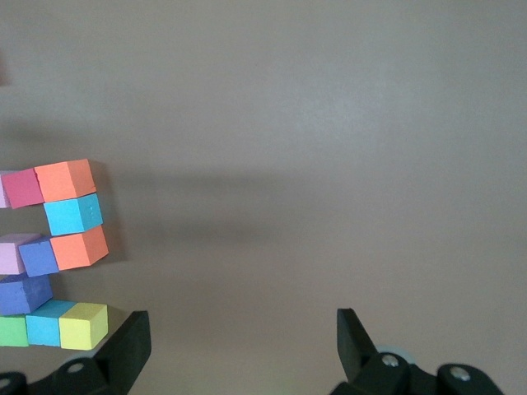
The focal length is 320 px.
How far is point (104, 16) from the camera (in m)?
0.530
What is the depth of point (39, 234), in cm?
60.2
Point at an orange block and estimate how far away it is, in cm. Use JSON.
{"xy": [79, 250], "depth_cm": 54.4}
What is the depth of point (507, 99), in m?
0.516
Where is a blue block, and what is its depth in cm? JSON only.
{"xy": [72, 216], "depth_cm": 53.5}
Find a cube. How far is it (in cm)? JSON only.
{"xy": [83, 325], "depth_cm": 57.5}
